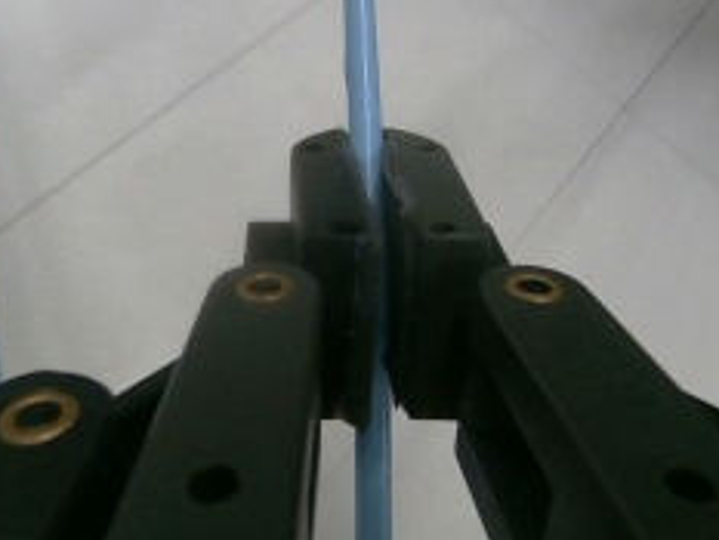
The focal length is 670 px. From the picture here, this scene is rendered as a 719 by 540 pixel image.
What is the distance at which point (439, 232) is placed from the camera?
0.293ft

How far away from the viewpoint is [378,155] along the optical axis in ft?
0.368

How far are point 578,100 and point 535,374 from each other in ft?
0.550

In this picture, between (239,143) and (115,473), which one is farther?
(239,143)

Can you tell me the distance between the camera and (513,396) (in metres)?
0.072

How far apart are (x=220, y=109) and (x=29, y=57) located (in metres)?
0.051

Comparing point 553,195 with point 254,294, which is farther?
point 553,195

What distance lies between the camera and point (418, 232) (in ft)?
0.285

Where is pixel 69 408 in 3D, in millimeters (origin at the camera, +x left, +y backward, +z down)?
(28, -63, 13)

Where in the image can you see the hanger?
(362, 63)

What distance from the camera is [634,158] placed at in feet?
0.688

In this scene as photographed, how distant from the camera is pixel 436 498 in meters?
0.153

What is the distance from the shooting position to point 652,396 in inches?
2.54

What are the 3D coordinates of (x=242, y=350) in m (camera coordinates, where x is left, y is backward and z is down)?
(0.012, -0.069, 0.008)

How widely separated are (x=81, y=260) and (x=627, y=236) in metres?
0.149

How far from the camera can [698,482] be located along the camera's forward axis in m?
0.056

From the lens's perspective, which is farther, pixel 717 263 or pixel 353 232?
pixel 717 263
